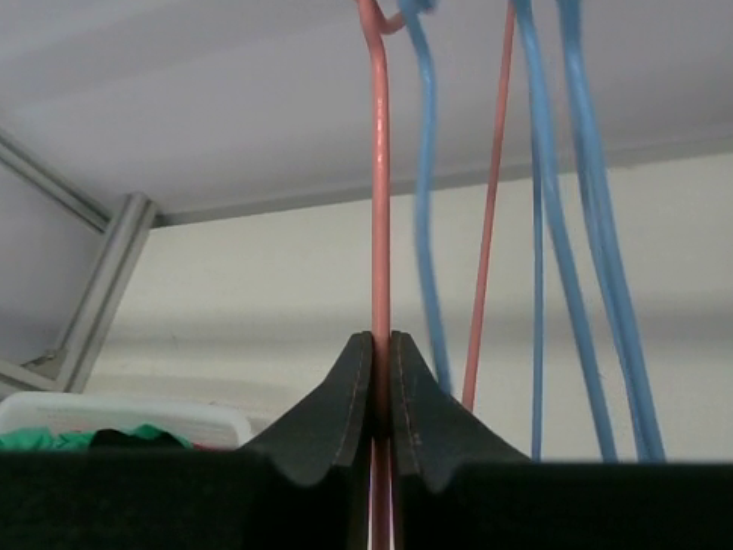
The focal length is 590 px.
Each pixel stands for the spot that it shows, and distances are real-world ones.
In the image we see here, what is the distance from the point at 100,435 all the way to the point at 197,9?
39.7 centimetres

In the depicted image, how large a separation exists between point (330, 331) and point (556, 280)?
242mm

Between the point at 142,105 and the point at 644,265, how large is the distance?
1.853ft

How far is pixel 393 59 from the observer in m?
0.563

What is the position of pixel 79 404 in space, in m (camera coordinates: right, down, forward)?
(-0.283, 0.127, 0.585)

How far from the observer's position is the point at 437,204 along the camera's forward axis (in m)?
0.667

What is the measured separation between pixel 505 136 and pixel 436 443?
58.3 centimetres

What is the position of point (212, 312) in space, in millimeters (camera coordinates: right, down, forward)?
(-189, 46, 729)

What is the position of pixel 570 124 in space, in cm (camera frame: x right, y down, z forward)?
(20.4, -15.1, 58.4)

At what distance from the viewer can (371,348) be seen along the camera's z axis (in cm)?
13.3

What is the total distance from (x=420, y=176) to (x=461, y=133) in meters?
0.072

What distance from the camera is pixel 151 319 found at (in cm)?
76.8

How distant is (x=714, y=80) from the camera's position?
51.9 centimetres

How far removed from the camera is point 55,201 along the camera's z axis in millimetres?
852

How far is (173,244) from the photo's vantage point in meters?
0.829

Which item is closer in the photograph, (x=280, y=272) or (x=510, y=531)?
(x=510, y=531)

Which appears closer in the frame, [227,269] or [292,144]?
[292,144]

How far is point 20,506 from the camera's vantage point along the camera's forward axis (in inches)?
1.29

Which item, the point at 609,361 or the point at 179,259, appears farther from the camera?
the point at 179,259

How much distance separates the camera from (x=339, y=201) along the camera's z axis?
0.743 m

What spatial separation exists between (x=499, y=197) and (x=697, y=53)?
225 millimetres

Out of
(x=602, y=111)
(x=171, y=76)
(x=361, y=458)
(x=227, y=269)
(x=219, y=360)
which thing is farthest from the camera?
(x=227, y=269)

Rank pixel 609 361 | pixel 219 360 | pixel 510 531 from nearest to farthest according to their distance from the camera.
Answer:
pixel 510 531 < pixel 609 361 < pixel 219 360
